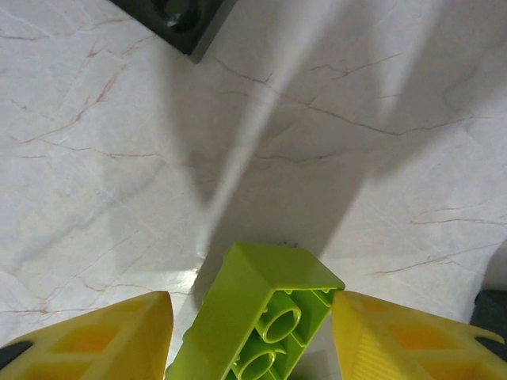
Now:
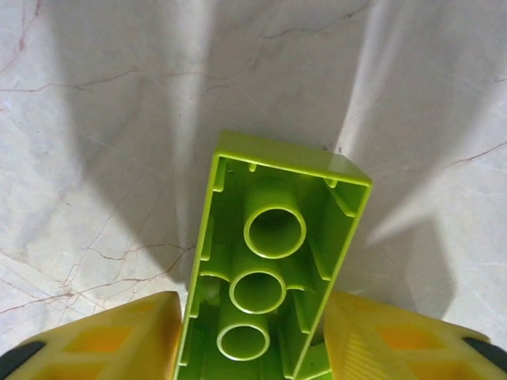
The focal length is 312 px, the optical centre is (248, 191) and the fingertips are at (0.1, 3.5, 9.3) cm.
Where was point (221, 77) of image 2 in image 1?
[220, 175]
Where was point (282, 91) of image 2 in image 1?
[262, 195]
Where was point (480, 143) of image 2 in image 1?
[395, 263]
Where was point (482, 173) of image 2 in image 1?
[394, 284]
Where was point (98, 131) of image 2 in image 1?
[115, 189]
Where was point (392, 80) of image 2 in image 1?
[342, 206]
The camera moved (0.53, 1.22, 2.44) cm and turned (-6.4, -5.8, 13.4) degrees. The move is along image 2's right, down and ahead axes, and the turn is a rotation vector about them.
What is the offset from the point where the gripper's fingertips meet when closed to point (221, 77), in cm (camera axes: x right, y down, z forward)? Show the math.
Same point in image 1: (220, 175)
Lens distortion: small
Corrected for the turn = (220, 175) rotated by (6.4, 5.8, -13.4) degrees = (244, 143)
Disparity in y = 143 - 77 = 66 px
Pixels from centre = 143 - 191 = -48 px
Depth = (focal length · move down - pixels from centre · move ahead) / disparity = (312 · 1.22 - (-48) · 2.44) / 66 = (380.64 - (-117.12)) / 66 = 497.76 / 66 = 7.5 cm
Right of the camera = (x - centre x) · depth / focal length = (221 - 248) · 7.5 / 312 = -0.6 cm
Down from the camera = (y - centre y) · depth / focal length = (77 - 191) · 7.5 / 312 = -2.7 cm
Offset = (right, down, depth) - fingertips = (-0.6, -2.7, 7.5) - (0.1, 3.5, 9.3) = (-0.7, -6.2, -1.8) cm
Is that point where the fingertips would close? no
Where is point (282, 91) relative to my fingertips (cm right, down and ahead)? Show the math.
Same point in image 1: (262, 195)
Lens distortion: small
Corrected for the turn = (262, 195) rotated by (6.4, 5.8, -13.4) degrees = (290, 153)
Disparity in y = 153 - 91 = 62 px
Pixels from centre = 153 - 191 = -38 px
Depth = (focal length · move down - pixels from centre · move ahead) / disparity = (312 · 1.22 - (-38) · 2.44) / 62 = (380.64 - (-92.72)) / 62 = 473.36 / 62 = 7.6 cm
Right of the camera = (x - centre x) · depth / focal length = (282 - 248) · 7.6 / 312 = 0.8 cm
Down from the camera = (y - centre y) · depth / focal length = (91 - 191) · 7.6 / 312 = -2.4 cm
Offset = (right, down, depth) - fingertips = (0.8, -2.4, 7.6) - (0.1, 3.5, 9.3) = (0.7, -5.9, -1.7) cm
Is that point where the fingertips would close? no
